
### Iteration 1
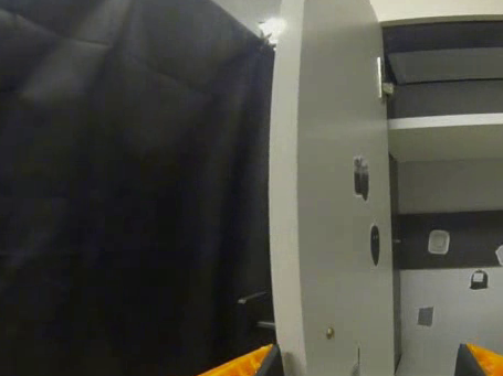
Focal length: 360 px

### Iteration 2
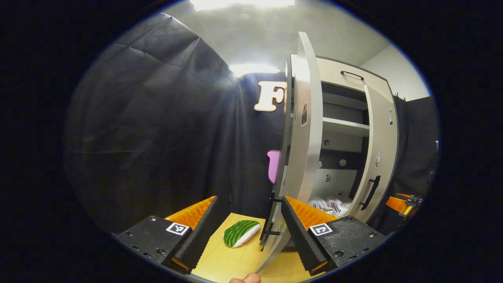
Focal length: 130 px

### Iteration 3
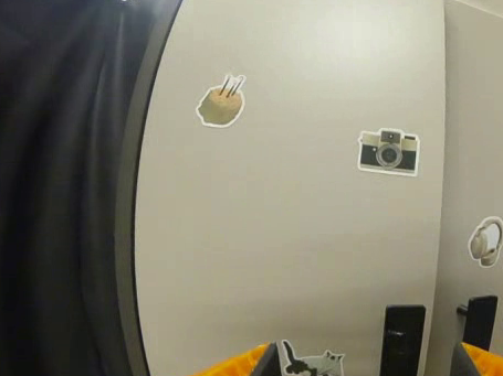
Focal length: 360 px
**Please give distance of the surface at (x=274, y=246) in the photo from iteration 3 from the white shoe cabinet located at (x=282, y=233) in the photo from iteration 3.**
It comes to 0.5 inches.

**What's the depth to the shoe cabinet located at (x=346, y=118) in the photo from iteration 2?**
Estimated at 21.3 inches.

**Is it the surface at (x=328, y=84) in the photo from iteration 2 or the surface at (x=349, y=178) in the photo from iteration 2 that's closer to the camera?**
The nearer one is the surface at (x=328, y=84) in the photo from iteration 2.

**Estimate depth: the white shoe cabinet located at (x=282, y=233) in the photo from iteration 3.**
Around 9.4 inches.

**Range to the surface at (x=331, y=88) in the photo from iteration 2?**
About 14.4 inches from the camera.

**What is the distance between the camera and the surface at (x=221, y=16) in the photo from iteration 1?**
Roughly 36.3 inches.

